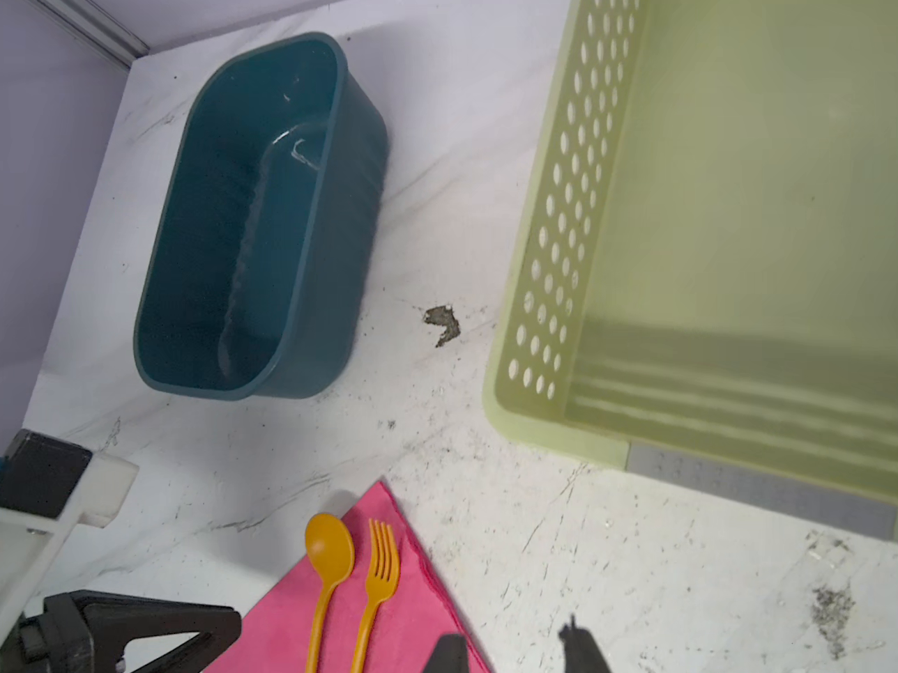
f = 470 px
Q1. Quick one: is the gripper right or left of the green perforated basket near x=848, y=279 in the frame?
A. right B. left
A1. B. left

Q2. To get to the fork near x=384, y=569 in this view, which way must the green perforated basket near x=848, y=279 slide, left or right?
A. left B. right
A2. A. left

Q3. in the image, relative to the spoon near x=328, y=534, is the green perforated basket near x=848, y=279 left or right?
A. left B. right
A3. B. right

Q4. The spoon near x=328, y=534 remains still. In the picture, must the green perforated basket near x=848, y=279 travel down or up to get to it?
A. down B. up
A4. A. down

